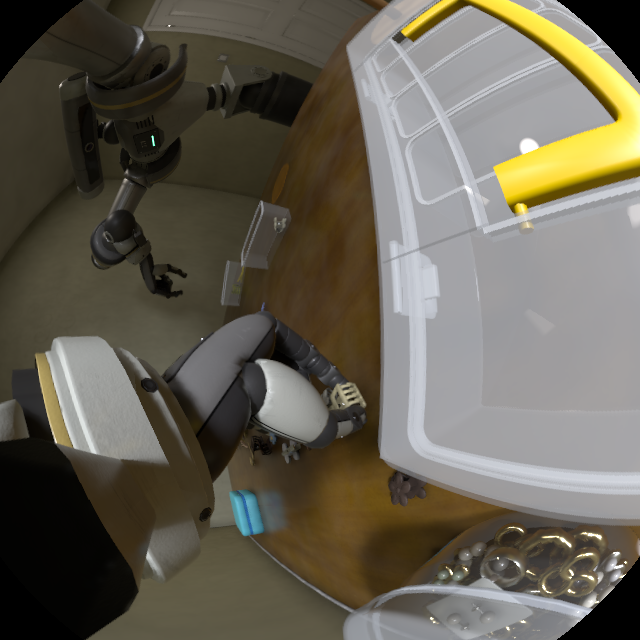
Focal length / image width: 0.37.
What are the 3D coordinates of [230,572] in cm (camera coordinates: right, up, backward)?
(-16.4, -46.4, -24.0)

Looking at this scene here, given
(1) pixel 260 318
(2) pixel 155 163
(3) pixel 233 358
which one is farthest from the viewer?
(2) pixel 155 163

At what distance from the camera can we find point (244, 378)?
2.85 inches

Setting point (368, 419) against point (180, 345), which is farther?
point (180, 345)

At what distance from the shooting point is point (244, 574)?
0.235 metres

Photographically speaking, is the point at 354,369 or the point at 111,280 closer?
the point at 354,369

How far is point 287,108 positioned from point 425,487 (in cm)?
74.7

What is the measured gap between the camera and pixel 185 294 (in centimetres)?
121.6

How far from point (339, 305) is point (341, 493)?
0.159m

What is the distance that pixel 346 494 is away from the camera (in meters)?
0.159

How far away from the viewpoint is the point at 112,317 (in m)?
0.905

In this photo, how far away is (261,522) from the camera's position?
14.13 inches

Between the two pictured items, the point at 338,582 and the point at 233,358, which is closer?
the point at 233,358

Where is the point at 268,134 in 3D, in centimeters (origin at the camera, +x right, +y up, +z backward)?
(-49.1, 176.8, -177.4)

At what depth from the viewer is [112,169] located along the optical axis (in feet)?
4.622

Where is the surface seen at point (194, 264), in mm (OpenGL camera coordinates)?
(-812, 359, -1379)

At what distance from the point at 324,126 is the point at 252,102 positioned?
1.375 feet

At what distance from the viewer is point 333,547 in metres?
0.162

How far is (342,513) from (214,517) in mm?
874

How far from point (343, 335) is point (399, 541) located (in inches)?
6.29

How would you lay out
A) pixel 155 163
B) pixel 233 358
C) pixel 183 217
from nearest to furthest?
pixel 233 358
pixel 155 163
pixel 183 217

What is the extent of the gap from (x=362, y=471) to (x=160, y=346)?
1147mm

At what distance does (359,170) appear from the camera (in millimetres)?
174
